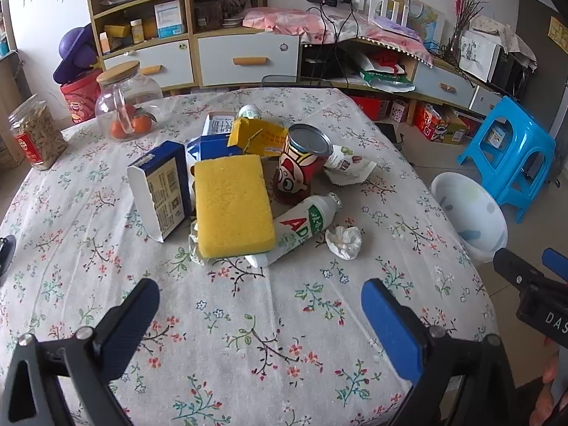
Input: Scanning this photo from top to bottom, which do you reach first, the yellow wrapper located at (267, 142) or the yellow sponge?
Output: the yellow wrapper
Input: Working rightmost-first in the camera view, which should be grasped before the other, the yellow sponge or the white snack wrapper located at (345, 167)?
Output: the white snack wrapper
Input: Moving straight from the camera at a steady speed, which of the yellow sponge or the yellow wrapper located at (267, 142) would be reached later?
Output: the yellow wrapper
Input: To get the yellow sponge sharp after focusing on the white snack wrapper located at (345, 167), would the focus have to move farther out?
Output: no
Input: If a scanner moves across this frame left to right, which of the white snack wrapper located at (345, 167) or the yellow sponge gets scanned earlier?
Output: the yellow sponge
